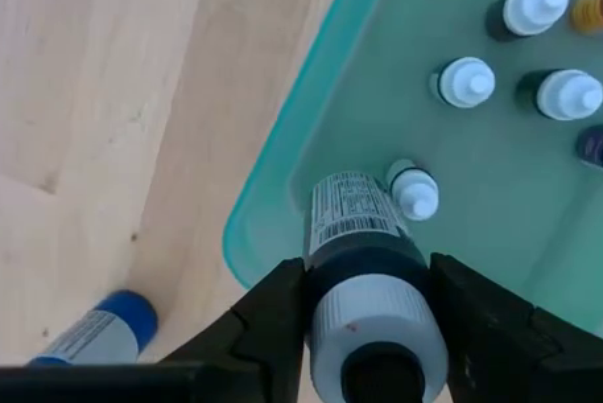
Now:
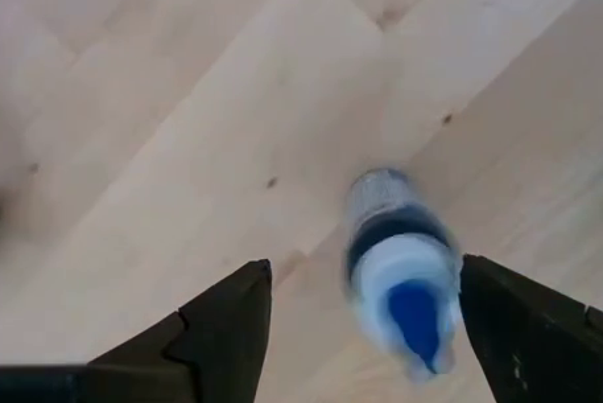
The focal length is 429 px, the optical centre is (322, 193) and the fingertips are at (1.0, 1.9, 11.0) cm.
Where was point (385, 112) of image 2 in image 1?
[90, 249]
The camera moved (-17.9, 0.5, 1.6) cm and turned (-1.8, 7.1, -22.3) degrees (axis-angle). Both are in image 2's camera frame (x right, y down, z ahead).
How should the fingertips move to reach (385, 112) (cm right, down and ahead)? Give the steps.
In image 1: (90, 249)
Lens distortion: small
Corrected for the turn = (90, 249) rotated by (1.8, -7.1, 22.3) degrees = (16, 129)
Parallax in x = 16 - 385 = -369 px
Pixels from centre = 16 - 322 = -306 px
Depth = (focal length * move right - pixels from centre * move ahead) / parallax = (429 * (-17.9) - (-306) * 1.6) / (-369) = (-7679.1 - (-489.6)) / (-369) = -7189.5 / (-369) = 19.5 cm
Right of the camera = (x - centre x) * depth / focal length = (385 - 322) * 19.5 / 429 = 2.9 cm
Down from the camera = (y - centre y) * depth / focal length = (112 - 193) * 19.5 / 429 = -3.7 cm
Offset = (right, down, depth) - fingertips = (2.9, -3.7, 19.5) - (1.0, 1.9, 11.0) = (1.9, -5.6, 8.5) cm
Between the fingers? no
